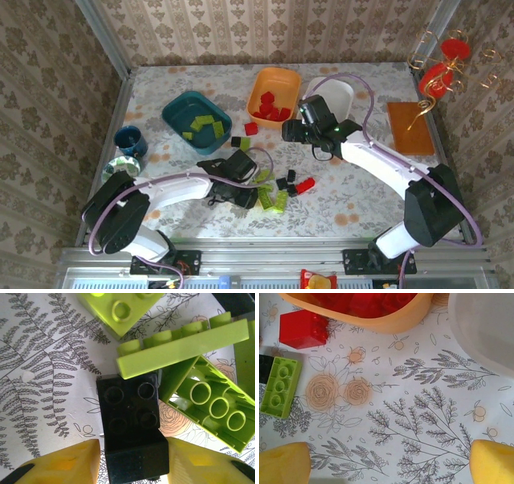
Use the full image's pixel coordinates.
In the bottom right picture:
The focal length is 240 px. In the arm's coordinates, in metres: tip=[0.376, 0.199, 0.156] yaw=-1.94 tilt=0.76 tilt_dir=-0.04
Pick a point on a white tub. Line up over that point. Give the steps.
White tub: at (497, 305)
Going straight down, the gripper lands at: (433, 438)
Offset right in the image: about 0.069 m
Offset up in the image: about 0.119 m
Image right, in the arm's axes = (cos(yaw), sin(yaw)) = (cos(-1.94), sin(-1.94)) = (-0.361, -0.933)
Image up, in the arm's axes = (-sin(yaw), cos(yaw)) = (0.933, -0.361)
Move = offset right * image right + offset up * image up = 0.069 * (-0.361, -0.933) + 0.119 * (0.933, -0.361) = (0.086, -0.107) m
Goal = tip + move = (0.376, 0.199) + (0.086, -0.107) = (0.462, 0.092) m
Length of the move = sqrt(0.086^2 + (-0.107)^2) = 0.137 m
Lined up before moving (within 0.02 m)? 0.137 >= 0.02, so no
